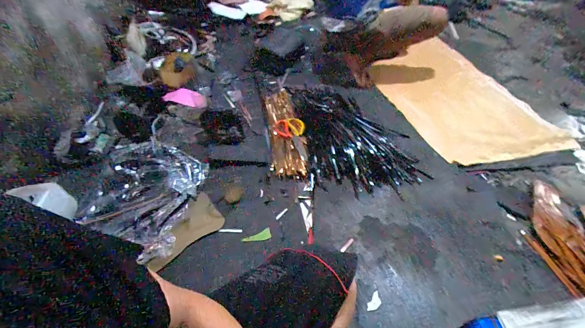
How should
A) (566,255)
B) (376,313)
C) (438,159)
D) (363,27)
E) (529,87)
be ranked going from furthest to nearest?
(529,87) → (363,27) → (438,159) → (566,255) → (376,313)

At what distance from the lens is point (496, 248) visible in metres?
0.680

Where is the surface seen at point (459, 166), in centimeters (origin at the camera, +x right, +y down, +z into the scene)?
(52.8, 0.9, 86.1)

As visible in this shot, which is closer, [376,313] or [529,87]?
[376,313]

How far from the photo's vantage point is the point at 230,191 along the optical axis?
0.798m

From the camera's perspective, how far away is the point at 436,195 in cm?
79.2

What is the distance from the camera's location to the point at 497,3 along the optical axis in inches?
70.65

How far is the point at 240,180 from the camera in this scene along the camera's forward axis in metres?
0.815

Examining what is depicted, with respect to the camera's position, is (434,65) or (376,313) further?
(434,65)

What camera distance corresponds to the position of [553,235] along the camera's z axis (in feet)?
2.274

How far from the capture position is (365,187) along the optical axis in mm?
802

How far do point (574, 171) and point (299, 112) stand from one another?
929 millimetres

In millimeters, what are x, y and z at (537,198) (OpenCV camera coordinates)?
(690, 97, 766)

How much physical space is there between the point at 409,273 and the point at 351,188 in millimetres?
270

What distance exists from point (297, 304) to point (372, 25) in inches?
44.06

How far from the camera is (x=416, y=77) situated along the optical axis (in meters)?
1.264

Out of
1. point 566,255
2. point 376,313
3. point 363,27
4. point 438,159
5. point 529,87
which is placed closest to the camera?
point 376,313

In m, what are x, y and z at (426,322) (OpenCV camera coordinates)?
(0.272, 0.323, 0.553)

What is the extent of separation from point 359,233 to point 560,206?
552mm

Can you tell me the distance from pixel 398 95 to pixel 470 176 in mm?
600

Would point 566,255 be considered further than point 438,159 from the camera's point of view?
No

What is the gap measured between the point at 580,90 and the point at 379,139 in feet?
3.354

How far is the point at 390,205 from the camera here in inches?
30.06
